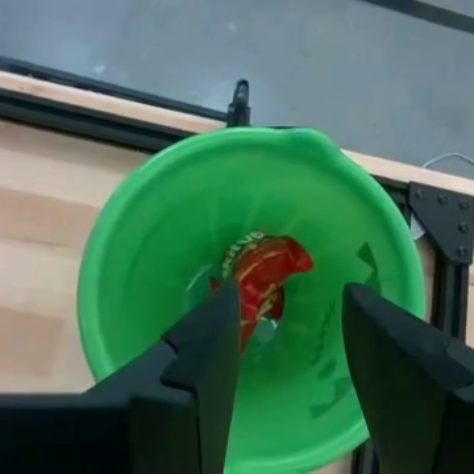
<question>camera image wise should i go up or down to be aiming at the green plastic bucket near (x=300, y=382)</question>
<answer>down</answer>
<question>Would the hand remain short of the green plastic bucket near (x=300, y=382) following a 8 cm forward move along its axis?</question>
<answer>yep</answer>
